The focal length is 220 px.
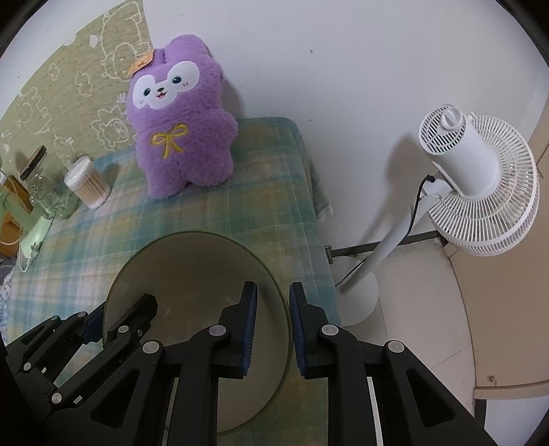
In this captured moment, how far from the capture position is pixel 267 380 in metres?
0.090

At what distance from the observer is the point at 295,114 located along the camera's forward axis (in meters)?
0.344

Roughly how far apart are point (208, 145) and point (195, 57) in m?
0.123

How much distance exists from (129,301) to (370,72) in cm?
43.6

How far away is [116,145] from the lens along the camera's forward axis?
32.1cm

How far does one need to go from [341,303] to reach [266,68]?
0.847 meters

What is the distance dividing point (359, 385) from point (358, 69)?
0.393 meters

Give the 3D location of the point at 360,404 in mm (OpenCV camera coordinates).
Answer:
(24, 50, 40)

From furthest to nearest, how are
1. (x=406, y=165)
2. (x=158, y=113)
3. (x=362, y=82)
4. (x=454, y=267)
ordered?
(x=454, y=267), (x=406, y=165), (x=362, y=82), (x=158, y=113)

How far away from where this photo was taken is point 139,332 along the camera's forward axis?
100 mm

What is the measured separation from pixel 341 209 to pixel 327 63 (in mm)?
422

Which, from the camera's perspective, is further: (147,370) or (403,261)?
(403,261)

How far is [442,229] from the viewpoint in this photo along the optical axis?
1.040 ft

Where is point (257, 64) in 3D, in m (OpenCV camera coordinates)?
(-0.025, -0.238, 0.260)

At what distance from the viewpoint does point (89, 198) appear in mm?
247

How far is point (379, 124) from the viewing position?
0.370 m

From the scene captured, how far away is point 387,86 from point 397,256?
0.838m

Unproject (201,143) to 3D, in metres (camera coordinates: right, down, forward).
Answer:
(-0.079, -0.087, 0.216)

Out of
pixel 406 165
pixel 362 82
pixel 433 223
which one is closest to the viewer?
pixel 362 82

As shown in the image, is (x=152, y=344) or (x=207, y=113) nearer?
(x=152, y=344)

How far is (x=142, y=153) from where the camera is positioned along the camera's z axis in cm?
21.3

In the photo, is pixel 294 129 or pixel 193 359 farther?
pixel 294 129

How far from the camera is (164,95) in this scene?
0.188m
